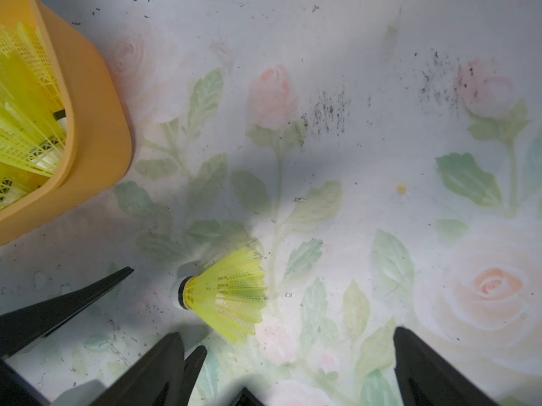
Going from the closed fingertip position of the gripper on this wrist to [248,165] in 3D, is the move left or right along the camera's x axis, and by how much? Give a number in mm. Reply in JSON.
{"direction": "left", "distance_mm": 25}

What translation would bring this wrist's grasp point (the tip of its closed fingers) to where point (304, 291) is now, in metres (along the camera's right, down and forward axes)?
(0.025, 0.019, 0.104)

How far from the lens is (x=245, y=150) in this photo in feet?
0.683

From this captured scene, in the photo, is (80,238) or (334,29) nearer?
(334,29)

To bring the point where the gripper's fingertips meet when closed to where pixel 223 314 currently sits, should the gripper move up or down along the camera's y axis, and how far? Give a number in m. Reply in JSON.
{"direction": "down", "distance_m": 0.037}

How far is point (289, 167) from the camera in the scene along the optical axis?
19.9 cm

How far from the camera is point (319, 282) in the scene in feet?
0.637

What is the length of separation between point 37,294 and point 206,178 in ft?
0.776

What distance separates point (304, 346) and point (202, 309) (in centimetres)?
9.4

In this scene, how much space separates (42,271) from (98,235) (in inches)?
3.34

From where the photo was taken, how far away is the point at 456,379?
60 millimetres

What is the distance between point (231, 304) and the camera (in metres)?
0.201

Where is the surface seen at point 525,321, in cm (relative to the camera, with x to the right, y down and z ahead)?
(19.1, 8.3, 15.9)

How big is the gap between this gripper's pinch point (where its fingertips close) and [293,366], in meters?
0.136

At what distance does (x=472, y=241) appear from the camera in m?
0.167

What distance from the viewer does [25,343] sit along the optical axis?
0.395 feet

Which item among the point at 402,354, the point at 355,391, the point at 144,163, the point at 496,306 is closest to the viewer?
the point at 402,354

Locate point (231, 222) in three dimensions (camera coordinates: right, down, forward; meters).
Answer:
(-0.036, 0.017, 0.212)

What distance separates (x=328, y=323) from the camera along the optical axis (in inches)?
7.58

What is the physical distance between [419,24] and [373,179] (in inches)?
4.54

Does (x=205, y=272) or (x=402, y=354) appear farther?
(x=205, y=272)

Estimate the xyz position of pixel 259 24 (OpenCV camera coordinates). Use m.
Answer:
(-0.009, -0.145, 0.205)

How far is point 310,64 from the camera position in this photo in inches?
7.66

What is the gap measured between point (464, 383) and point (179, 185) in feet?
0.737

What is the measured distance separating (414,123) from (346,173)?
62 mm

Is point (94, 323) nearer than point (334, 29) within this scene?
No

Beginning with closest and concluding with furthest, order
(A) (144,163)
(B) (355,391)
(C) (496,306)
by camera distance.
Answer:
(C) (496,306) → (B) (355,391) → (A) (144,163)
